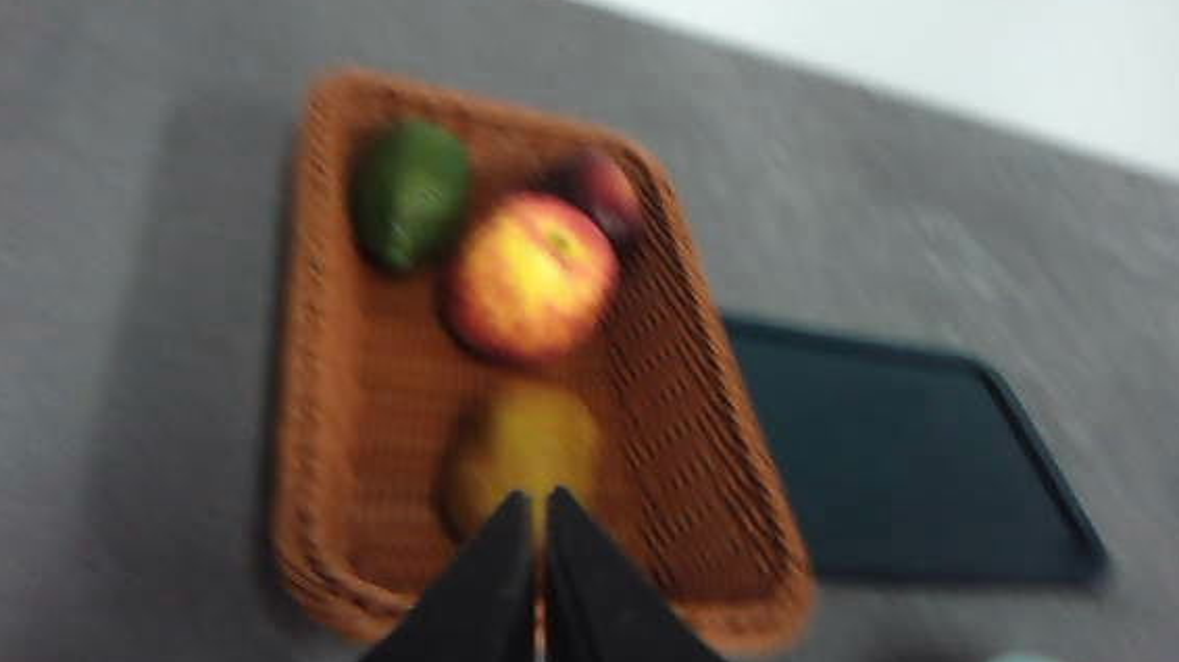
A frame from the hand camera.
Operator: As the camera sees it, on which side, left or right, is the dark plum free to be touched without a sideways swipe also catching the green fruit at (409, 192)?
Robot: Right.
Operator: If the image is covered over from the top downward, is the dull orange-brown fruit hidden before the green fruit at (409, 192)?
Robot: No.
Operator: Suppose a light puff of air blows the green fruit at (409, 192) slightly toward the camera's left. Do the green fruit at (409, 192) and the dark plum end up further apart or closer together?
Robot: Further apart.
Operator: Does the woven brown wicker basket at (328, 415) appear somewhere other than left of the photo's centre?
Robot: No.
